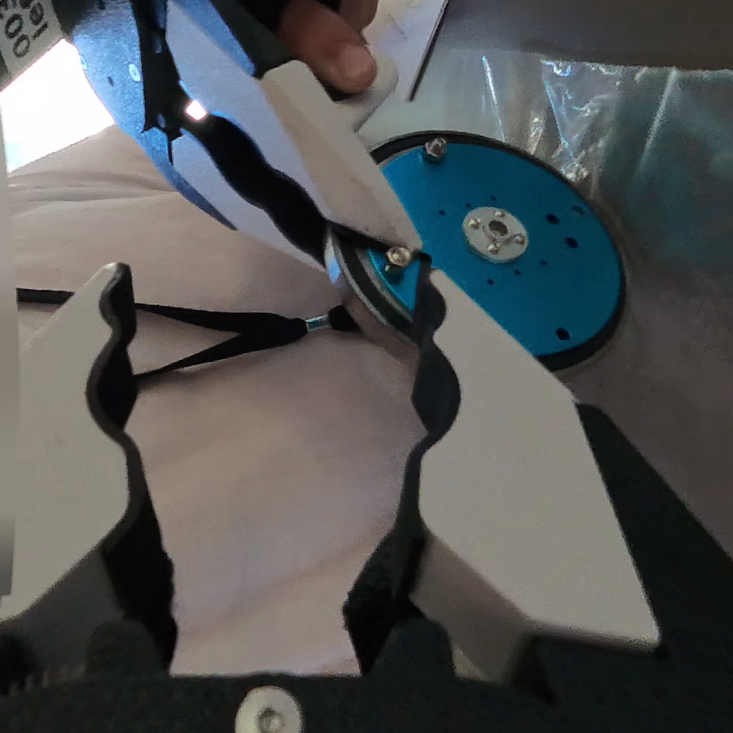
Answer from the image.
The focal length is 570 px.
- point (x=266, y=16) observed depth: 160 mm
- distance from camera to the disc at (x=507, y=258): 174 mm
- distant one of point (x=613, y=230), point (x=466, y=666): point (x=613, y=230)
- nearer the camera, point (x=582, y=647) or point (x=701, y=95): point (x=582, y=647)
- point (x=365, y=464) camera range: 292 mm
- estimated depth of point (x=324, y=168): 158 mm
